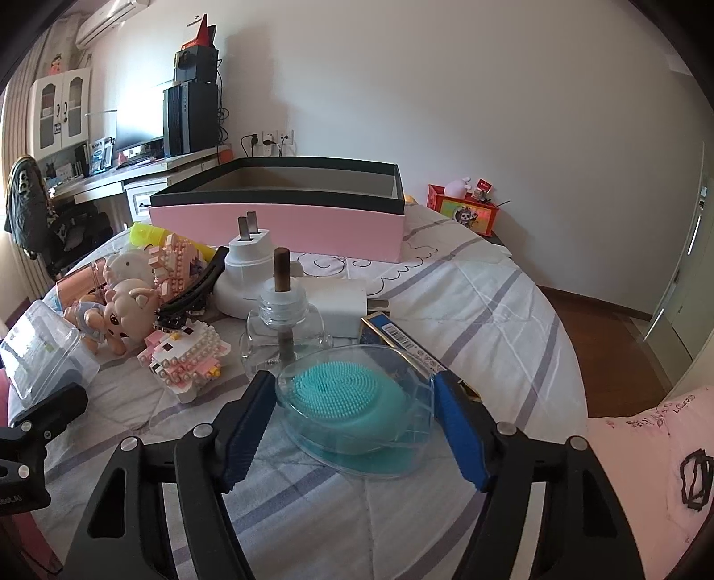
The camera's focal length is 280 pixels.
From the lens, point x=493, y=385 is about 14 centimeters away.
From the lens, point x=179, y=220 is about 25 centimeters away.
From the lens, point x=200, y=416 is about 11 centimeters away.
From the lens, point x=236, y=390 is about 13 centimeters away.
